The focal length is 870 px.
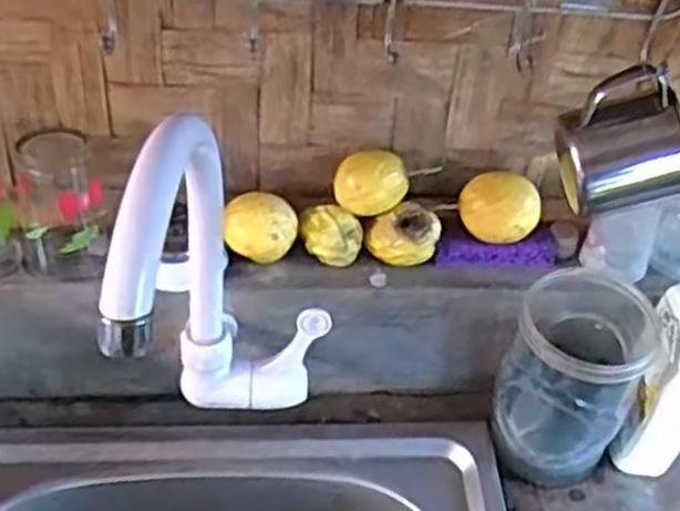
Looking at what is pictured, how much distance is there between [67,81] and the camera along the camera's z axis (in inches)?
25.42

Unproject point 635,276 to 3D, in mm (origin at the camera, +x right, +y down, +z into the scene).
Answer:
(235, 17, 690)

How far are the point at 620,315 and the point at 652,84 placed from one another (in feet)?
0.847

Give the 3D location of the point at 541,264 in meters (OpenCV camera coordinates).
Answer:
(0.161, 0.007, 0.695)

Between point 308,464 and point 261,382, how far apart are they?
0.353 feet

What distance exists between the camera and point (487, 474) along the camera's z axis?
67.8 cm

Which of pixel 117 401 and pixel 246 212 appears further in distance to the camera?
pixel 117 401

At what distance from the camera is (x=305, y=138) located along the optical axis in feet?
2.237

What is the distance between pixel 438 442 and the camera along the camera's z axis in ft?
2.260

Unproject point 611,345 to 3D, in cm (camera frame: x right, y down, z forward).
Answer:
(21.0, 6.9, 67.0)

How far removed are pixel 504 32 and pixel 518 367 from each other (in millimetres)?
245

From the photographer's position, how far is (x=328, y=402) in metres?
0.735

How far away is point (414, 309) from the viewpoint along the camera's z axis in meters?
0.679

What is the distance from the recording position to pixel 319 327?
0.605m

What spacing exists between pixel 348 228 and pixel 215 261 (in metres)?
0.139

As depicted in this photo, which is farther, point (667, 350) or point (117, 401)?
point (117, 401)

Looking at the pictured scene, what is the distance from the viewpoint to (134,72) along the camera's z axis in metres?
0.643

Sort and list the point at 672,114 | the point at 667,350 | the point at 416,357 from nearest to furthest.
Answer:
the point at 672,114
the point at 667,350
the point at 416,357

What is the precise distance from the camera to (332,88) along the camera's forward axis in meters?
0.660

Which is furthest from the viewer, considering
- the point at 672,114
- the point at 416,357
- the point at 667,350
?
the point at 416,357

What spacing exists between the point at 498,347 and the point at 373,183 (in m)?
0.178

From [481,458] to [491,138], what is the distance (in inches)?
9.98
